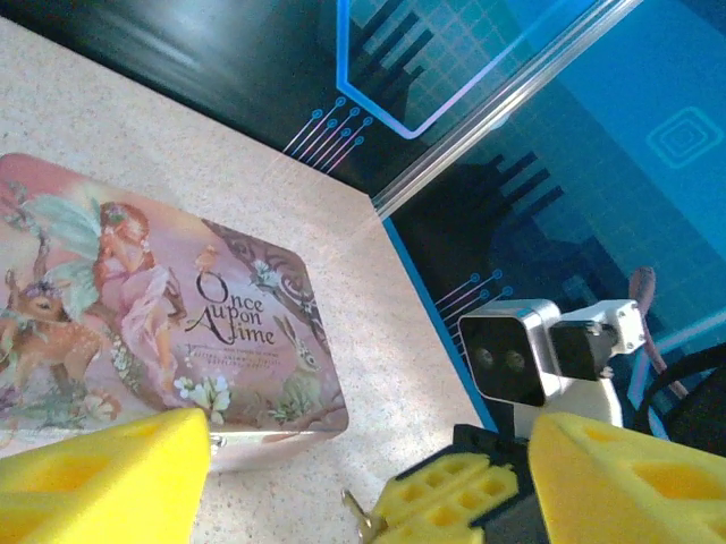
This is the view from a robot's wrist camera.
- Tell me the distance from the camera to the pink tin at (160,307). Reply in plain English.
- Measured from the camera, the pink tin at (160,307) is 27.8 cm away.
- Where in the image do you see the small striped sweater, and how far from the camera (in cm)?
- I can't find the small striped sweater in this picture.
